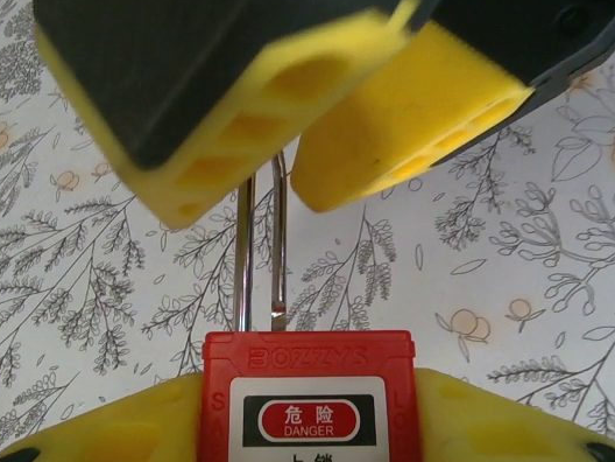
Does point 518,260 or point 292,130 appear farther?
point 518,260

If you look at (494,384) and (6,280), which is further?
(6,280)

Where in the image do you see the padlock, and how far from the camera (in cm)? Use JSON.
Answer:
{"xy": [308, 427], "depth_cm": 7.7}

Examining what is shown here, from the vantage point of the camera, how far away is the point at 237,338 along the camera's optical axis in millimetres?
82

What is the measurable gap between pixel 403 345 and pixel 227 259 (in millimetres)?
122

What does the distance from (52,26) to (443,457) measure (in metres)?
0.085

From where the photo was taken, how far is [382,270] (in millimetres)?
178

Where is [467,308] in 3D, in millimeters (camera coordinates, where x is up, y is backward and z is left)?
(-28, -166, -58)

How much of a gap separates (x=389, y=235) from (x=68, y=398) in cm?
14.3

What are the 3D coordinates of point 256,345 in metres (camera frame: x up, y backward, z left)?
(-0.021, -0.082, 0.009)

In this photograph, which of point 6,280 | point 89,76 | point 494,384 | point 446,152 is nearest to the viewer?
point 89,76

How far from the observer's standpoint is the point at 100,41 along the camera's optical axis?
0.057m

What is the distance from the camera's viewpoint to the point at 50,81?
27.0cm

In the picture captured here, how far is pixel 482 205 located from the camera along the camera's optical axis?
0.183m

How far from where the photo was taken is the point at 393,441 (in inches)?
3.06

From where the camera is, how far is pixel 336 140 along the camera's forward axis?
0.122 metres

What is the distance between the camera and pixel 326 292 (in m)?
0.178

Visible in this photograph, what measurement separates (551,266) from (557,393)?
0.045 meters
